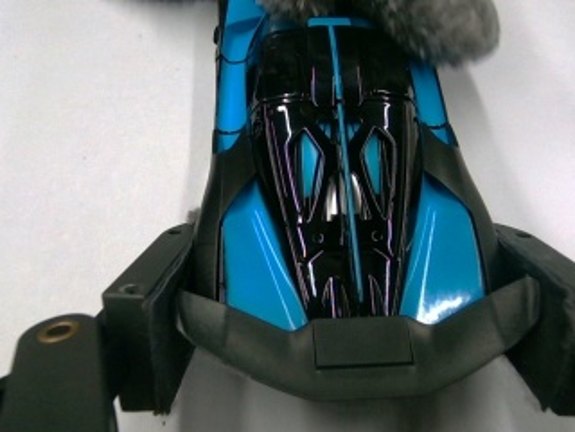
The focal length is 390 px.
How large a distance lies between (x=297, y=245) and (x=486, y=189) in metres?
0.075

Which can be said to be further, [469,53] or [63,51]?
[63,51]

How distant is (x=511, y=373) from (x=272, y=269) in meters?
0.069

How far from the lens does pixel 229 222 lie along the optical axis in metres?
0.076

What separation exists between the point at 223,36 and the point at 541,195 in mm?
103

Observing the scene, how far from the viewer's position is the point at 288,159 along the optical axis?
0.256ft

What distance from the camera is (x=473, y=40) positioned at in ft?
0.328

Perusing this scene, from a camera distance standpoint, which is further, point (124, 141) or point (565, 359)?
point (124, 141)

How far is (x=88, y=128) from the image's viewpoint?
0.434 feet

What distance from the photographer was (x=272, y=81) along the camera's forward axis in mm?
85

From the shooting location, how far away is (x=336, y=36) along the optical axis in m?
0.087

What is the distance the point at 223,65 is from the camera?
0.096m

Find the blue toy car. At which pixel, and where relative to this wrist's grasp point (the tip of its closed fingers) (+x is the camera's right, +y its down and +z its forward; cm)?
(336, 180), offset (-0.4, -1.5, -3.6)

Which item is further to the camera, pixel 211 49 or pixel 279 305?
pixel 211 49

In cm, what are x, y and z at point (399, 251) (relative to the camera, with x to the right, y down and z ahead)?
(2.1, 0.7, 7.2)

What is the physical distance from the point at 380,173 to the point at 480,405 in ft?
0.204

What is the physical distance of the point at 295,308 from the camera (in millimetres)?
68

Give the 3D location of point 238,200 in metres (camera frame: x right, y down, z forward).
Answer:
(-0.010, -0.003, 0.078)
